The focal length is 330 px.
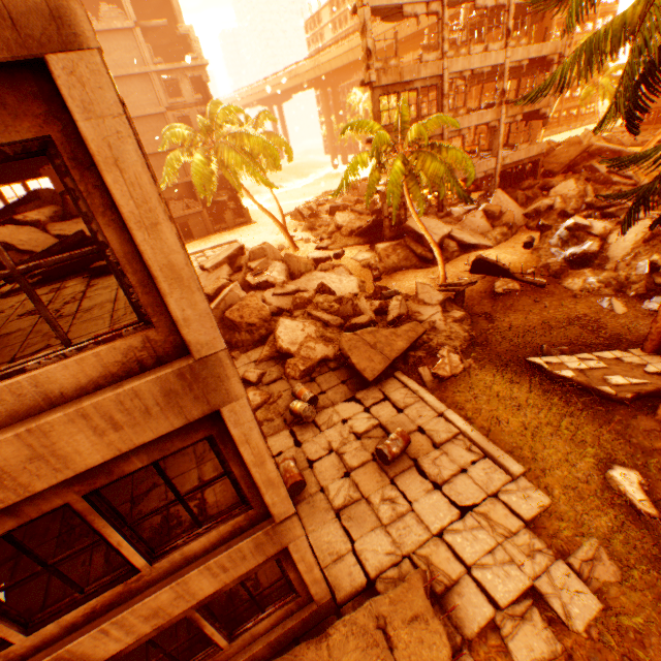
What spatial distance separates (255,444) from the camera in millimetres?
4008

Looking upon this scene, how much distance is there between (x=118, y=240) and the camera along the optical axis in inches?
104

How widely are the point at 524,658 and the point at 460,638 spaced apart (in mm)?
1027

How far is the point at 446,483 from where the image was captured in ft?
27.5

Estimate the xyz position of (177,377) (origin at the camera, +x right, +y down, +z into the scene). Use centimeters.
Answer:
(-148, 45, 320)

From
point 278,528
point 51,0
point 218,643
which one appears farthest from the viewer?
point 218,643

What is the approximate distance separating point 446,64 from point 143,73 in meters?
27.6

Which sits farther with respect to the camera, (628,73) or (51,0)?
(628,73)

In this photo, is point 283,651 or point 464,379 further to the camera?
point 464,379

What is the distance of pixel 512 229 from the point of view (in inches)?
863

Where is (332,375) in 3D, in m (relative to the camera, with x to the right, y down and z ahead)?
(0.06, 1.73, 12.74)

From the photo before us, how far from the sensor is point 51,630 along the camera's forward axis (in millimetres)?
3928

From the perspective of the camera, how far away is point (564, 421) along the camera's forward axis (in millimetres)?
8828

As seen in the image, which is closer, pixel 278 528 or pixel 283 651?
pixel 278 528

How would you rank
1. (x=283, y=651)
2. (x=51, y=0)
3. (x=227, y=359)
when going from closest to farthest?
1. (x=51, y=0)
2. (x=227, y=359)
3. (x=283, y=651)

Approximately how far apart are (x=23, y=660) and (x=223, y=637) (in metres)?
2.83

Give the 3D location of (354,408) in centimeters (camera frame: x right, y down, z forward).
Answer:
(81, 261, 1107)

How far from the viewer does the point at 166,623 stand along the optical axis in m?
4.81

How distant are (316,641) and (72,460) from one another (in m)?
5.64

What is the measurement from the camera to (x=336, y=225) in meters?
27.0

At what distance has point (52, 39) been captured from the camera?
197 cm

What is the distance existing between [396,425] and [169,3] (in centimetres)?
4673

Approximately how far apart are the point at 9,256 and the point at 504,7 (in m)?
28.0
